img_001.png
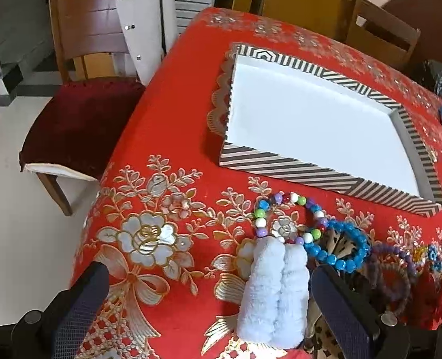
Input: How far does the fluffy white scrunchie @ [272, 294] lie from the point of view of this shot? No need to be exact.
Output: 158 millimetres
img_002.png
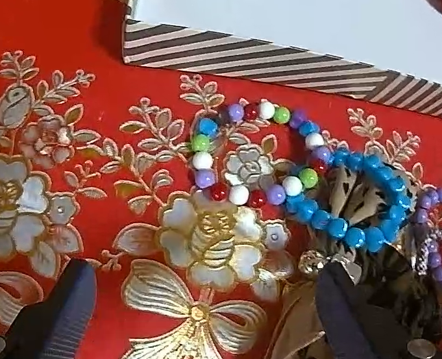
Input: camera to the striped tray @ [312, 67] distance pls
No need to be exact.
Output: 205 millimetres
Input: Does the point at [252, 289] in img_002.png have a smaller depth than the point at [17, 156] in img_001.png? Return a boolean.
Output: True
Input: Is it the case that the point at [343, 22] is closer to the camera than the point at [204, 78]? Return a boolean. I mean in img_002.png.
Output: False
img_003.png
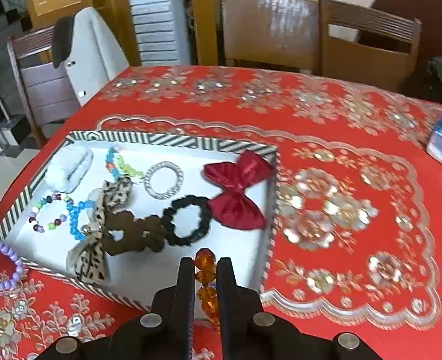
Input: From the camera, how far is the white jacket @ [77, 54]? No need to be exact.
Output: 784 millimetres
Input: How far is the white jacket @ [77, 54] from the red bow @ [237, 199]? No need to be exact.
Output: 834 millimetres
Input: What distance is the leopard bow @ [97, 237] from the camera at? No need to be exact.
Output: 267 millimetres
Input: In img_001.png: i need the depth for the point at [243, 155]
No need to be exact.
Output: 233 millimetres
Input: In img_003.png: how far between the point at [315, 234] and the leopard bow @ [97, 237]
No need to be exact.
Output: 243 millimetres
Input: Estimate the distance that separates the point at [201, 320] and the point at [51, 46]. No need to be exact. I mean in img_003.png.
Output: 965 millimetres
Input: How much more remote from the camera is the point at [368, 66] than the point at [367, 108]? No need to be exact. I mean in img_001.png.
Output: 156 millimetres
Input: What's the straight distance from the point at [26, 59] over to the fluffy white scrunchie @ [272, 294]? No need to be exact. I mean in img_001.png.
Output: 2306 millimetres
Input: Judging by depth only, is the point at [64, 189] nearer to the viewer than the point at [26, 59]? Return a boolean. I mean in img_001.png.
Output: True
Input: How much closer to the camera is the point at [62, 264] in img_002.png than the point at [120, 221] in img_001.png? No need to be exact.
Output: 38 millimetres
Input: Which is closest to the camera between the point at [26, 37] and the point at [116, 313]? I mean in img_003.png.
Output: The point at [116, 313]
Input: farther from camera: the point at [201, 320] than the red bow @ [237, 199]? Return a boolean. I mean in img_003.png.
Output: False
